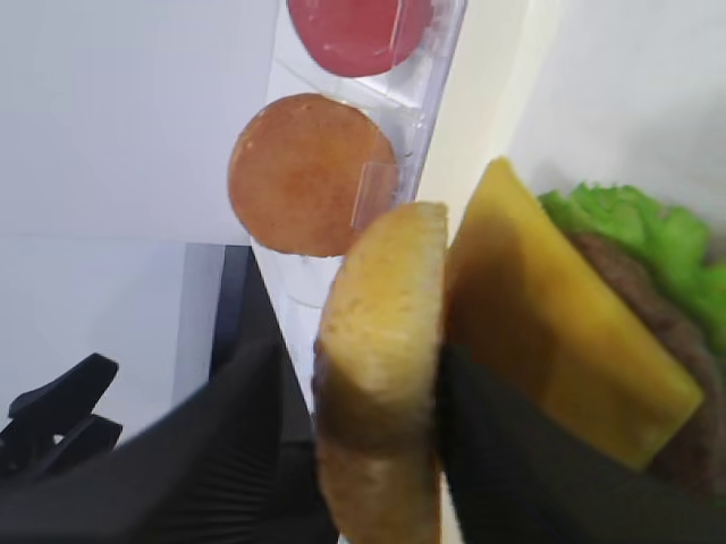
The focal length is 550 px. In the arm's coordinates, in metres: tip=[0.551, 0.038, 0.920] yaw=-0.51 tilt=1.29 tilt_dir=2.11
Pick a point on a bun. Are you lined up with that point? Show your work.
Bun: at (379, 431)
Where the gripper would land, going straight down: (364, 368)
Error right in the picture ≈ 0.012 m
Error up in the picture ≈ -0.011 m
Picture right, in the arm's axes = (cos(yaw), sin(yaw)) = (cos(-0.51), sin(-0.51)) = (0.873, -0.488)
Picture up, in the arm's axes = (-sin(yaw), cos(yaw)) = (0.488, 0.873)
Move = error right × picture right + error up × picture up = 0.012 × (0.873, -0.488) + (-0.011) × (0.488, 0.873) = (0.005, -0.015) m
Goal = tip + move = (0.551, 0.038) + (0.005, -0.015) = (0.556, 0.023) m
Length of the move = √(0.005² + (-0.015)²) = 0.016 m
Lined up (within 0.02 m)? 0.016 < 0.02, so yes
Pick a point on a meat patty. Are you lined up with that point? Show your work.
Meat patty: at (659, 316)
Where the gripper would land, going straight down: (364, 368)
Error right in the picture ≈ 0.027 m
Error up in the picture ≈ 0.012 m
Picture right, in the arm's axes = (cos(yaw), sin(yaw)) = (cos(-0.51), sin(-0.51)) = (0.873, -0.488)
Picture up, in the arm's axes = (-sin(yaw), cos(yaw)) = (0.488, 0.873)
Move = error right × picture right + error up × picture up = 0.027 × (0.873, -0.488) + 0.012 × (0.488, 0.873) = (0.029, -0.003) m
Goal = tip + move = (0.551, 0.038) + (0.029, -0.003) = (0.580, 0.035) m
Length of the move = √(0.029² + (-0.003)²) = 0.029 m
Lined up (within 0.02 m)? 0.029 ≥ 0.02, so no
